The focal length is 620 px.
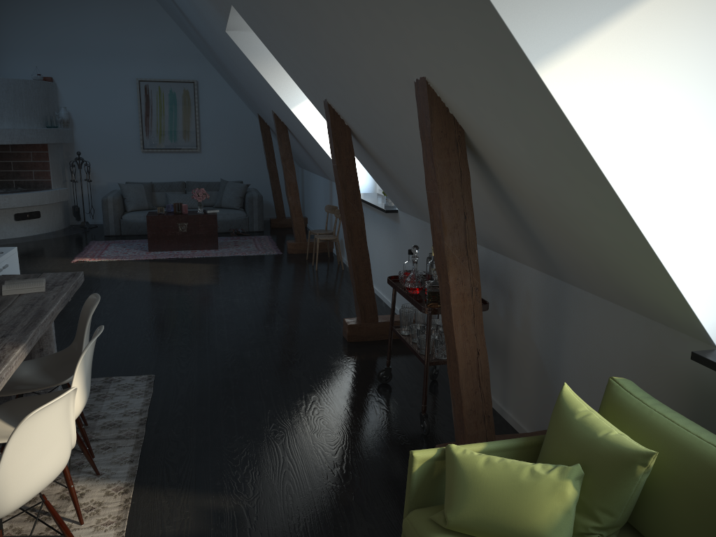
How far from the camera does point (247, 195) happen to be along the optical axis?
9.91 metres

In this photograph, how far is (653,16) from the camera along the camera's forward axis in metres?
1.78

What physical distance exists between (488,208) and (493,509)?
65.2 inches

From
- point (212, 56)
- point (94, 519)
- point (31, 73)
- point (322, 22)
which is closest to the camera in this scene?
point (94, 519)

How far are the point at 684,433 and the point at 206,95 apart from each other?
10.0 metres

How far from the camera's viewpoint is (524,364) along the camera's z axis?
11.2 feet

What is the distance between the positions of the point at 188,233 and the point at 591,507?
731 centimetres

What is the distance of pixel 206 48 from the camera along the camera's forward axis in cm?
909

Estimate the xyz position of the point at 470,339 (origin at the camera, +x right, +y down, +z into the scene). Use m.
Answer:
(0.51, 0.32, 2.80)

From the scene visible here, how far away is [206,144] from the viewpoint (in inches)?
423

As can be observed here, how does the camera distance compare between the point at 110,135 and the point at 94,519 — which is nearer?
the point at 94,519

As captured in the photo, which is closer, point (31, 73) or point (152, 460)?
point (152, 460)

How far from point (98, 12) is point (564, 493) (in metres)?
10.5

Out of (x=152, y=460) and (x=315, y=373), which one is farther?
(x=315, y=373)

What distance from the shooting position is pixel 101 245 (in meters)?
8.70

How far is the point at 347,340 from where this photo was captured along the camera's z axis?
4920 millimetres

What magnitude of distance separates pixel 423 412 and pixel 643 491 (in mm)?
1661

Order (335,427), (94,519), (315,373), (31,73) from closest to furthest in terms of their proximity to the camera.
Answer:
(94,519), (335,427), (315,373), (31,73)

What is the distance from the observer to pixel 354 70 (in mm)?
3287

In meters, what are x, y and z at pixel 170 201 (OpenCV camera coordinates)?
(-3.02, -1.09, 9.98)

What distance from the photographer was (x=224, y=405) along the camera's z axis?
3.79m

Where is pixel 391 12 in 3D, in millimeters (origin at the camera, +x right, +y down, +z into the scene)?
(122, -944, 2285)

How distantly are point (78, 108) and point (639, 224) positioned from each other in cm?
1017
